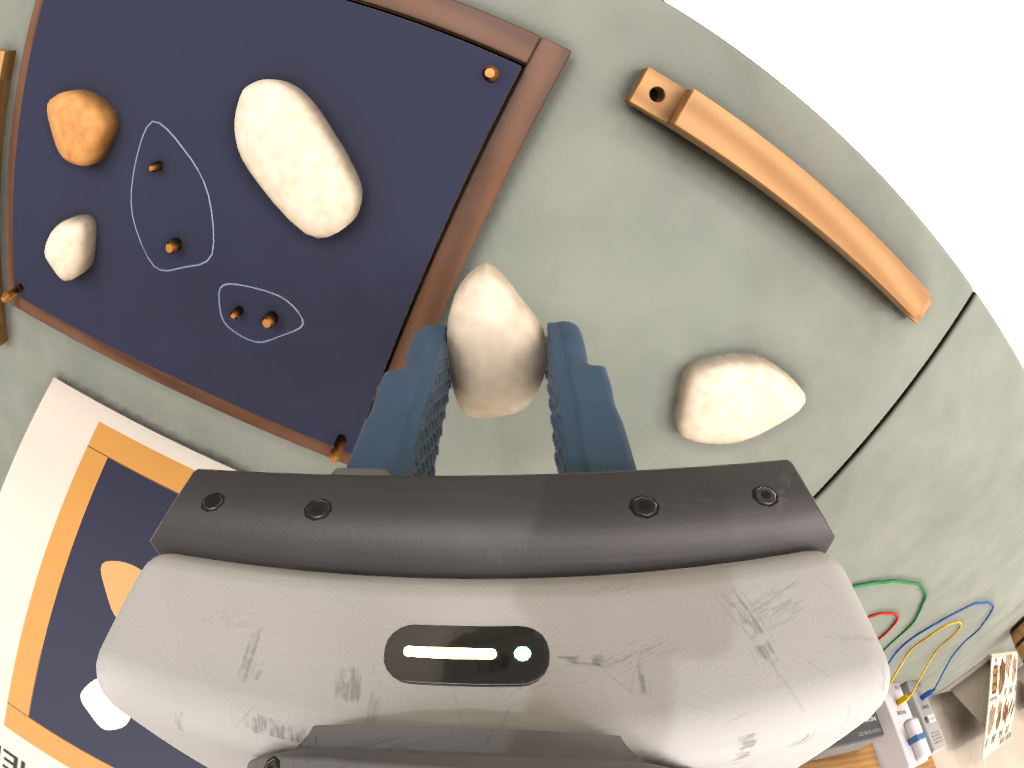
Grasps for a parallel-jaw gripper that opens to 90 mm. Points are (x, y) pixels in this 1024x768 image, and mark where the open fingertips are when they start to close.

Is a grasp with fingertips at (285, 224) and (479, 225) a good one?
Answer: No

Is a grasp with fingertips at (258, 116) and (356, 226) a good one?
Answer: No

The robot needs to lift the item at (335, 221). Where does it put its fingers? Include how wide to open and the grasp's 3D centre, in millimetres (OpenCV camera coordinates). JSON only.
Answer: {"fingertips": [[251, 195], [352, 116]], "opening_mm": 60, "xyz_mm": [-92, -98, 182]}

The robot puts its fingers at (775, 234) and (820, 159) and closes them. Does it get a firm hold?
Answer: Yes

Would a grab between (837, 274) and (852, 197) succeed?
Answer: Yes

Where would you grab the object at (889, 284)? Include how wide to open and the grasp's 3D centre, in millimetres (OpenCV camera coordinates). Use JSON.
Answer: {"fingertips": [[783, 233], [823, 168]], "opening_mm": 41, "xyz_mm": [143, -90, 200]}

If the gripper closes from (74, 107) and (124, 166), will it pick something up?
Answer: No

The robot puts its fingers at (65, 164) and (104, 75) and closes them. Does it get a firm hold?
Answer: Yes

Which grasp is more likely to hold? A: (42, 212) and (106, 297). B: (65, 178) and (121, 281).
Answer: A

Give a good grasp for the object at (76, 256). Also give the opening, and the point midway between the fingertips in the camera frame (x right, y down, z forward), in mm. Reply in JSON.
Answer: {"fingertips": [[56, 210], [102, 275]], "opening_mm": 52, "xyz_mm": [-245, -80, 193]}

